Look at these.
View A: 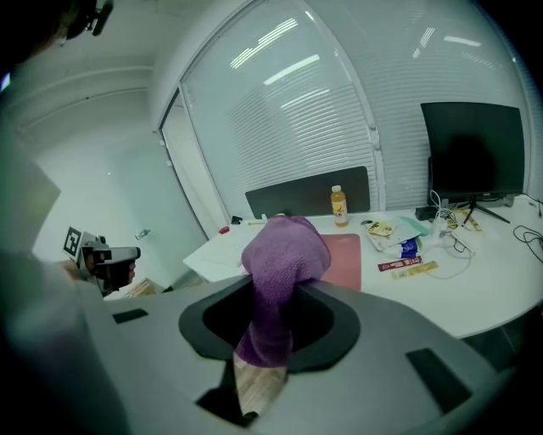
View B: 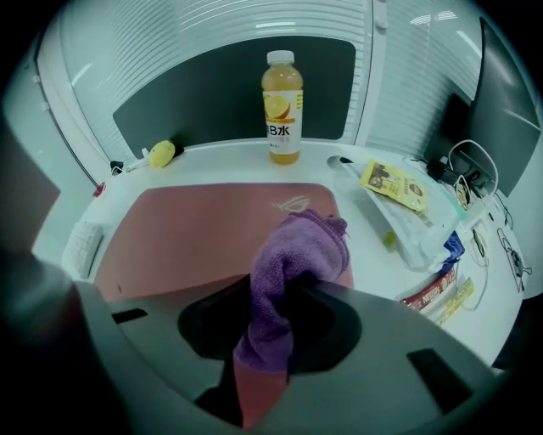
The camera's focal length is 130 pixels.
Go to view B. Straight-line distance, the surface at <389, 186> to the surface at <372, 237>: 7.0 centimeters.
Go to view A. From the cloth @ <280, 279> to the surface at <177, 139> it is 232.4 centimeters.
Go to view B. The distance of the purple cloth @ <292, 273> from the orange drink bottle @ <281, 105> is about 22.0 centimeters.
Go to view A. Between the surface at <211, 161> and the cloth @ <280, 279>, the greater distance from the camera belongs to the surface at <211, 161>.
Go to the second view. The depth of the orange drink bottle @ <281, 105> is 15.8 centimeters.
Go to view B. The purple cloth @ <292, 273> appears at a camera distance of 9.1 centimeters.
